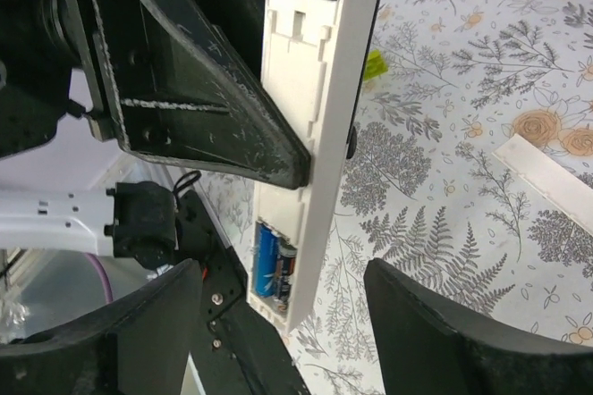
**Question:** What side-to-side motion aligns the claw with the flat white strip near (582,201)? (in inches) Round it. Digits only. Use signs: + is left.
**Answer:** -10

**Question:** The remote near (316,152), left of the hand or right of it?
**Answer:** right

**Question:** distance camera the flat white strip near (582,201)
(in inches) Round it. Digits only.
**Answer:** 13

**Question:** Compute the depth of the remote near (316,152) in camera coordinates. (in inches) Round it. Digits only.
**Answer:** 5

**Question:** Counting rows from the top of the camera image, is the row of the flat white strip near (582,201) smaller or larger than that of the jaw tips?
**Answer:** smaller

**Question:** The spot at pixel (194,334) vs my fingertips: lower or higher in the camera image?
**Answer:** lower

